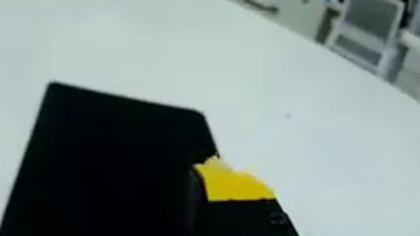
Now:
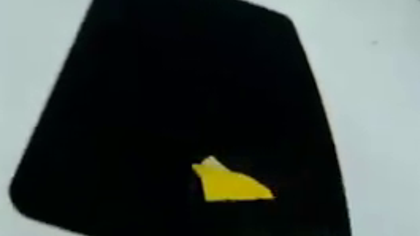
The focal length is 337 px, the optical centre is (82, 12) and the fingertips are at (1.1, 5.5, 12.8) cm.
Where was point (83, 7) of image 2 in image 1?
[28, 130]
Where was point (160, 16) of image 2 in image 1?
[91, 129]
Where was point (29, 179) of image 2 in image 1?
out of view
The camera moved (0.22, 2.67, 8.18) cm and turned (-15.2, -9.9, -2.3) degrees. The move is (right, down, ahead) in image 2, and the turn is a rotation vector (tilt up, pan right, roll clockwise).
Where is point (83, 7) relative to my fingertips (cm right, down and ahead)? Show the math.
Same point in image 1: (28, 130)
Lens distortion: too large to triangulate
Depth: about 26.5 cm
Right of the camera = (x - centre x) * depth / focal length = (83 - 82) * 26.5 / 337 = 0.1 cm
Down from the camera = (y - centre y) * depth / focal length = (7 - 12) * 26.5 / 337 = -0.4 cm
From the fingertips = (right, down, depth) - fingertips = (0.1, -0.4, 26.5) - (1.1, 5.5, 12.8) = (-1.0, -5.9, 13.7) cm
Between the fingers? no
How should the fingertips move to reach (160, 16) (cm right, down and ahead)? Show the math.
Same point in image 1: (91, 129)
Lens distortion: too large to triangulate
Depth: about 27.0 cm
Right of the camera: about 6.4 cm
Down from the camera: about 0.4 cm
From the fingertips = (right, down, depth) - fingertips = (6.4, 0.4, 27.0) - (1.1, 5.5, 12.8) = (5.3, -5.1, 14.2) cm
Between the fingers? no
